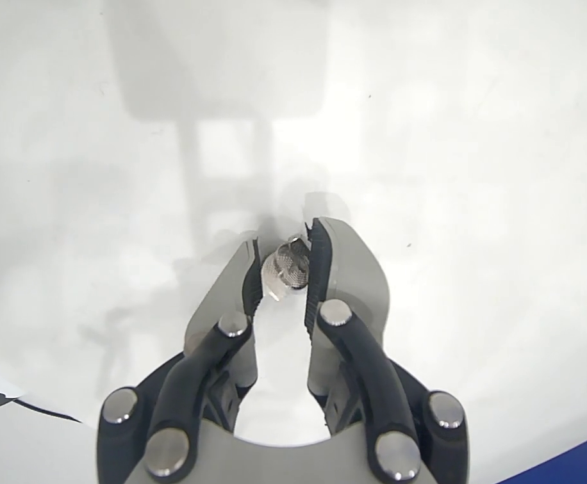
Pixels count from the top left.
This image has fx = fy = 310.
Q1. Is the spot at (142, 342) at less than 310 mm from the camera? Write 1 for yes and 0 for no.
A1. 1

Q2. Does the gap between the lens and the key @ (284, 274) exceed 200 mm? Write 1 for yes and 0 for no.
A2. 0

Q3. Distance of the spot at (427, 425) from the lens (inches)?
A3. About 3 in

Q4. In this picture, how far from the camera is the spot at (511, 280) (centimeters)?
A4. About 16 cm

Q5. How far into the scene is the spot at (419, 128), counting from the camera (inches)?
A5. About 5 in

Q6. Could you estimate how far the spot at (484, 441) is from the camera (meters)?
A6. About 0.25 m

